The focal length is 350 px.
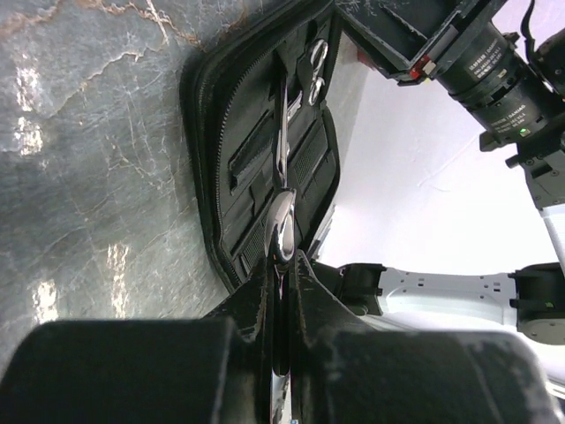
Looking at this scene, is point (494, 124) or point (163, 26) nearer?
point (163, 26)

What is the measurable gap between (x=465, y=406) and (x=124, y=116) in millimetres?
118

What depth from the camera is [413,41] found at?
0.885 ft

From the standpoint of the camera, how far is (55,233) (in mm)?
99

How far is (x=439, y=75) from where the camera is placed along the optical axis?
277mm

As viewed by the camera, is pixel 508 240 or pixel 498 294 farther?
pixel 508 240

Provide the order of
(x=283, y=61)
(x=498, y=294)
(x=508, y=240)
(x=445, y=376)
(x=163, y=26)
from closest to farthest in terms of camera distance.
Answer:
(x=445, y=376)
(x=163, y=26)
(x=283, y=61)
(x=498, y=294)
(x=508, y=240)

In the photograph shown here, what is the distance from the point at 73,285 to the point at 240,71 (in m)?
0.10

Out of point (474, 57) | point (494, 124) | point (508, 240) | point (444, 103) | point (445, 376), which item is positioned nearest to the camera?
point (445, 376)

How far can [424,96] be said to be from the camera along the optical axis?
0.75 metres

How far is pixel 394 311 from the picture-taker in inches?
22.36

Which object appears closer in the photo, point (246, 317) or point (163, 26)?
point (246, 317)

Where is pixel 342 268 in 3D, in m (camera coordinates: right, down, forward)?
(0.099, 0.102, 0.631)

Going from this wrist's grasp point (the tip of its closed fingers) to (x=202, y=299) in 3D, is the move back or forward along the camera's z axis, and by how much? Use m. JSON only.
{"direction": "forward", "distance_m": 0.072}

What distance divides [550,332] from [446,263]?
1.389 feet

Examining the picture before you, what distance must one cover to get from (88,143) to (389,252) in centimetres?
88.6

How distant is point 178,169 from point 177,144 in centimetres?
1.2

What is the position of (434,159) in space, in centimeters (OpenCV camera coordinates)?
(33.9, -12.4, 79.3)

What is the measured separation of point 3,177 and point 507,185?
884 millimetres

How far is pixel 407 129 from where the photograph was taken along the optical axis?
2.577ft

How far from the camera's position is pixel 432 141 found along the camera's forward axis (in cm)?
78.2

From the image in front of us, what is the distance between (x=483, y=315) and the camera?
0.51 m

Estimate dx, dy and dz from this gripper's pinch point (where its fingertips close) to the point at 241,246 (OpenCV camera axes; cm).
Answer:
(-2.9, 0.3, 7.7)

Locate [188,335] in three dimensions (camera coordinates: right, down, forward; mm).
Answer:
(-10, 12, 33)

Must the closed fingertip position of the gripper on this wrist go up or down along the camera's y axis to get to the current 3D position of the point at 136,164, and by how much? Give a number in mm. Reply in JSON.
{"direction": "up", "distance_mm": 36}

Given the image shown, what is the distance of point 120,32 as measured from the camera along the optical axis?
3.97 inches

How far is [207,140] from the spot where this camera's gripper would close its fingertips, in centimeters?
6.1
